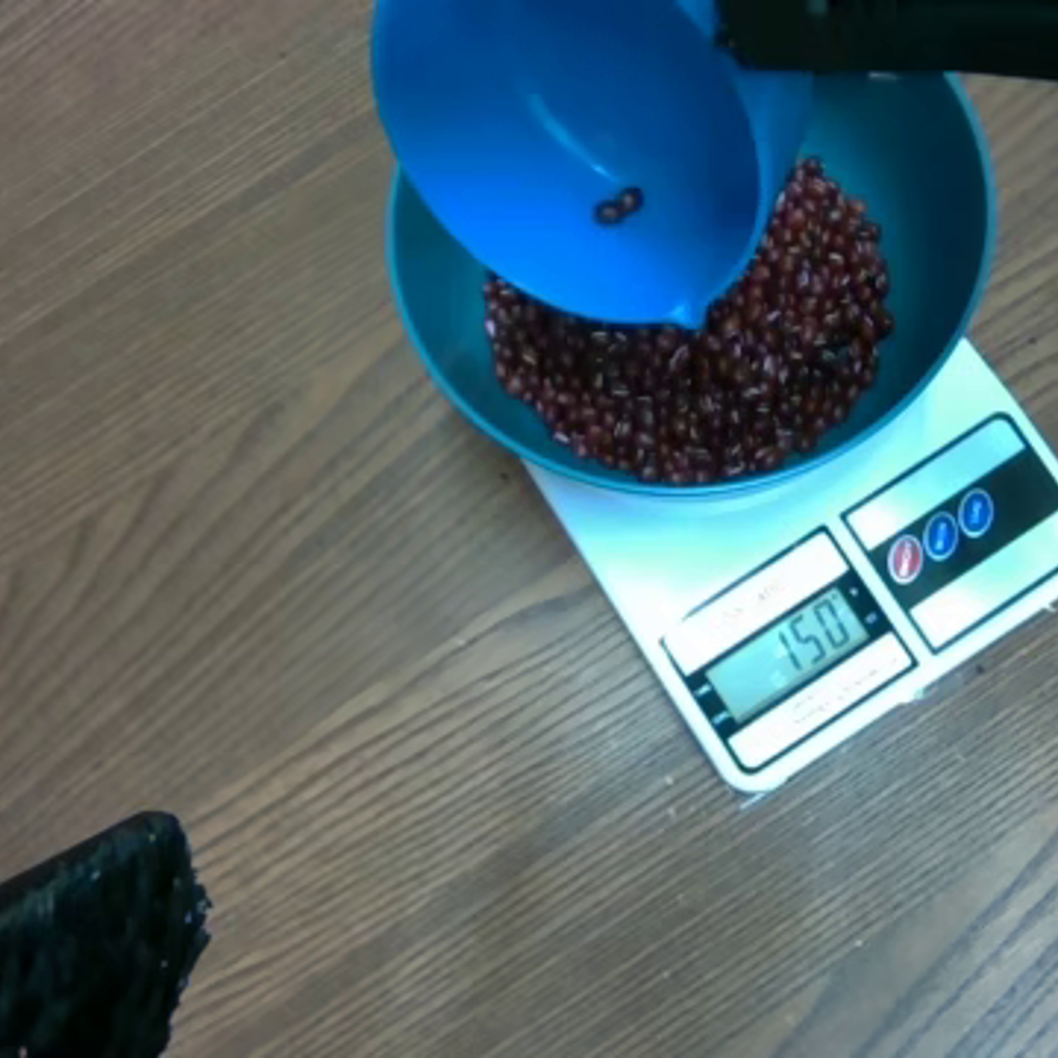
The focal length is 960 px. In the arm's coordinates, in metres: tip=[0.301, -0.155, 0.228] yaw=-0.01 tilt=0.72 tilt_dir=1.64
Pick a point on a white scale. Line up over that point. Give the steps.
White scale: pixel (809, 592)
Spot straight below the gripper: (711, 814)
Error right in the picture ≈ 0.033 m
Error up in the picture ≈ 0.071 m
Picture right, in the arm's axes = (cos(yaw), sin(yaw)) = (cos(-0.01), sin(-0.01)) = (1.000, -0.010)
Picture up, in the arm's axes = (-sin(yaw), cos(yaw)) = (0.010, 1.000)
Move = error right · picture right + error up · picture up = 0.033 · (1.000, -0.010) + 0.071 · (0.010, 1.000) = (0.034, 0.071) m
Target = tip + move = (0.301, -0.155) + (0.034, 0.071) = (0.335, -0.084) m
Distance to move = √(0.034² + 0.071²) = 0.079 m
Already lined up (within 0.02 m)? 0.079 ≥ 0.02, so no
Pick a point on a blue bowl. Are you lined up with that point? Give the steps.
Blue bowl: pixel (891, 133)
Spot straight below the gripper: (711, 814)
Error right in the picture ≈ 0.059 m
Error up in the picture ≈ 0.205 m
Picture right, in the arm's axes = (cos(yaw), sin(yaw)) = (cos(-0.01), sin(-0.01)) = (1.000, -0.010)
Picture up, in the arm's axes = (-sin(yaw), cos(yaw)) = (0.010, 1.000)
Move = error right · picture right + error up · picture up = 0.059 · (1.000, -0.010) + 0.205 · (0.010, 1.000) = (0.061, 0.204) m
Target = tip + move = (0.301, -0.155) + (0.061, 0.204) = (0.362, 0.049) m
Distance to move = √(0.061² + 0.204²) = 0.213 m
Lined up (within 0.02 m)? 0.213 ≥ 0.02, so no
